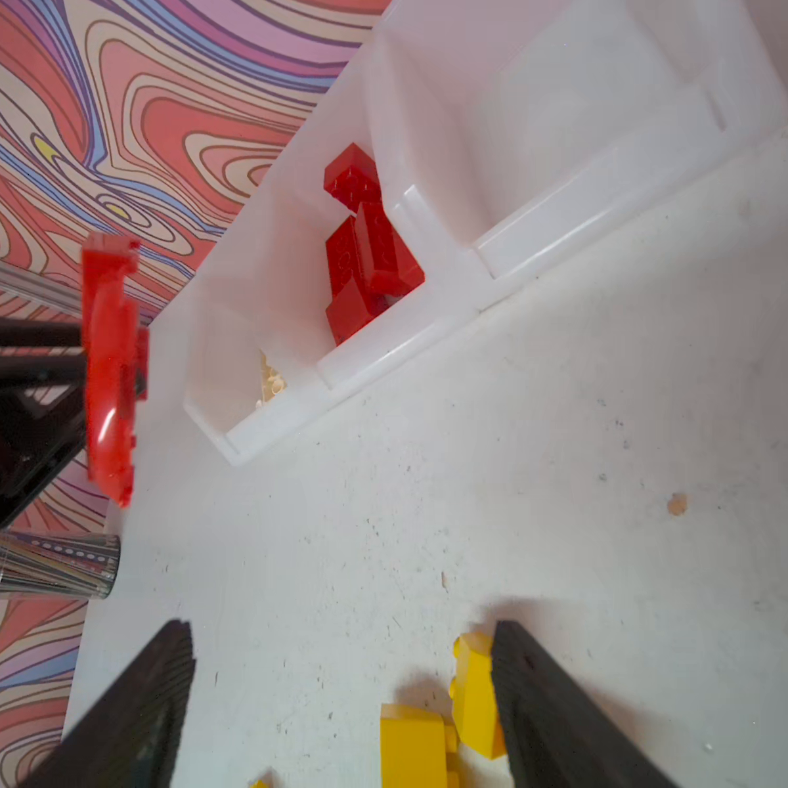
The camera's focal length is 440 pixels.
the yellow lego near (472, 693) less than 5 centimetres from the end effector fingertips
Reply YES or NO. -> NO
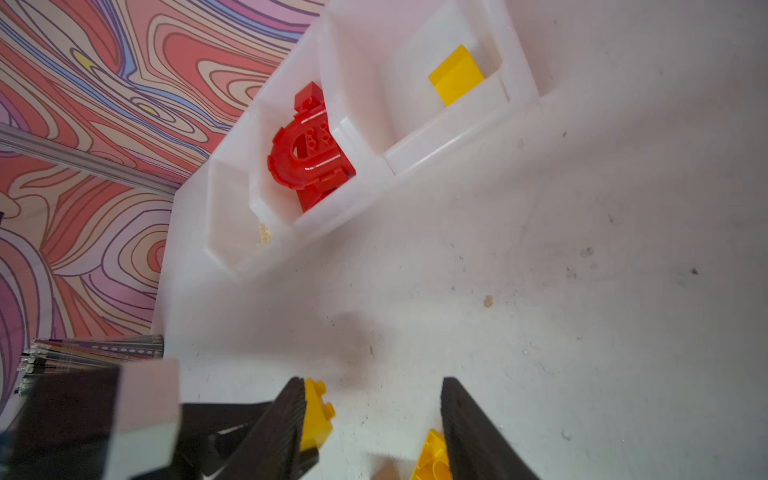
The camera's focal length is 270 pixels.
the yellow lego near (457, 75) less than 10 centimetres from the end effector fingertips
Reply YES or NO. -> NO
